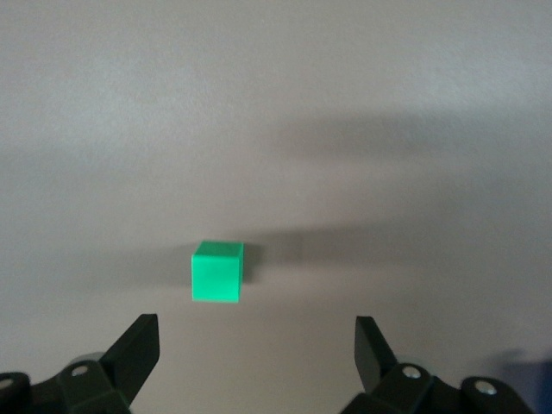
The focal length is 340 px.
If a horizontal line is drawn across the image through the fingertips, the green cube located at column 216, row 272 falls above it.
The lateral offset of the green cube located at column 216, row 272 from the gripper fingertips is 3.2 centimetres to the left.
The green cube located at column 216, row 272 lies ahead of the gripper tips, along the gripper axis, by 6.6 centimetres.
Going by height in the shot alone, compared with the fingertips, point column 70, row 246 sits higher.
